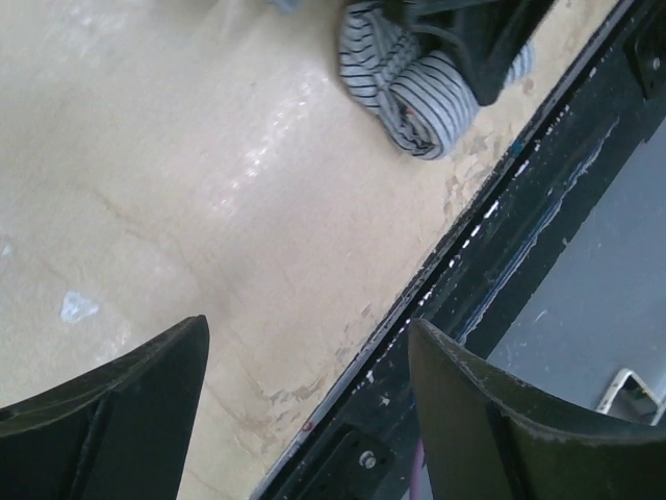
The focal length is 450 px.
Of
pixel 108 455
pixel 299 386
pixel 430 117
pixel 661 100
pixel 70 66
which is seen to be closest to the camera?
pixel 108 455

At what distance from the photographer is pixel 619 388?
1.843 ft

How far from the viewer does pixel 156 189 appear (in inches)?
9.14

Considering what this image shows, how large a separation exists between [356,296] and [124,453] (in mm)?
244

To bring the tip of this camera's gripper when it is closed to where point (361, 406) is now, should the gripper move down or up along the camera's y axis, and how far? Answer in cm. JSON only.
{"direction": "down", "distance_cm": 9.8}

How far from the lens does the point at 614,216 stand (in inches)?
18.42

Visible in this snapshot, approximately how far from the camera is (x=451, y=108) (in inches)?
10.61

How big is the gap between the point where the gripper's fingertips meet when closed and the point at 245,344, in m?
0.15

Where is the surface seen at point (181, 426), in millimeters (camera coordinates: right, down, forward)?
(-40, 47, 119)

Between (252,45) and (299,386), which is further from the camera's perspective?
(299,386)

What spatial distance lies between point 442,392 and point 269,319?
0.651 ft

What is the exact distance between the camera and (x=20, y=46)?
18.8 centimetres

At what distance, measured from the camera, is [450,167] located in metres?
0.34

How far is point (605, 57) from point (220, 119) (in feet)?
1.17

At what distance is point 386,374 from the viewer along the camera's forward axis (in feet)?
1.17

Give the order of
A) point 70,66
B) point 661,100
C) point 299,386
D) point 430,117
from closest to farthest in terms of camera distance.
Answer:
point 70,66 → point 430,117 → point 299,386 → point 661,100

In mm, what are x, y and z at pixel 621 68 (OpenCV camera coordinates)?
(266, -168, 413)

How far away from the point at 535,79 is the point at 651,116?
18.6 centimetres

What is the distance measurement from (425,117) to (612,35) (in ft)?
0.85

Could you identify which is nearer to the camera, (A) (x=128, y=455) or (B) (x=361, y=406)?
(A) (x=128, y=455)

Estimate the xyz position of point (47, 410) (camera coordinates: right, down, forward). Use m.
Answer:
(-0.048, 0.027, 0.074)

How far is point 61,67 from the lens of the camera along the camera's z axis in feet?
0.65

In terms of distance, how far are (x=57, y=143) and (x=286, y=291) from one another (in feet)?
0.49

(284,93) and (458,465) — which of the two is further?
(284,93)

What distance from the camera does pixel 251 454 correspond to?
31.1 cm

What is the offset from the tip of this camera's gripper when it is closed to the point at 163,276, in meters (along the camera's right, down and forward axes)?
(-0.085, -0.010, 0.098)

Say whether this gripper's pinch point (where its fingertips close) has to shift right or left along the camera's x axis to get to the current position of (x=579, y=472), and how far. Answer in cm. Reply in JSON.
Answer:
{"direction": "right", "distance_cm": 3.6}
